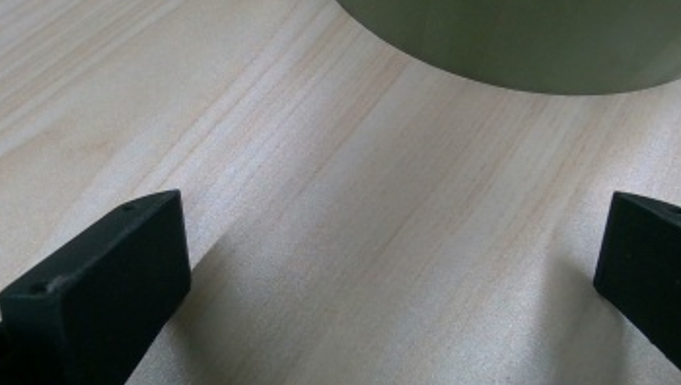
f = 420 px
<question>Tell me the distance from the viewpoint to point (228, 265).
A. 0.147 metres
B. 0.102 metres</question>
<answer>B.</answer>
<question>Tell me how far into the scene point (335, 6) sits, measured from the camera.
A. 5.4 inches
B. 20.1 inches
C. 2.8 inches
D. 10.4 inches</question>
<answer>A.</answer>
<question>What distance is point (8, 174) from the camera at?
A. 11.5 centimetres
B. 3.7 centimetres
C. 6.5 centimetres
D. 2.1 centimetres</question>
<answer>A.</answer>
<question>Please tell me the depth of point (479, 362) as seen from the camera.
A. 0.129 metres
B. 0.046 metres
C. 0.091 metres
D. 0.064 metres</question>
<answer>C.</answer>
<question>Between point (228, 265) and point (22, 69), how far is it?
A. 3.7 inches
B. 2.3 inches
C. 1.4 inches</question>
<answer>A.</answer>
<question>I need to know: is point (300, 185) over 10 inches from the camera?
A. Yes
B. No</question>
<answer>B.</answer>
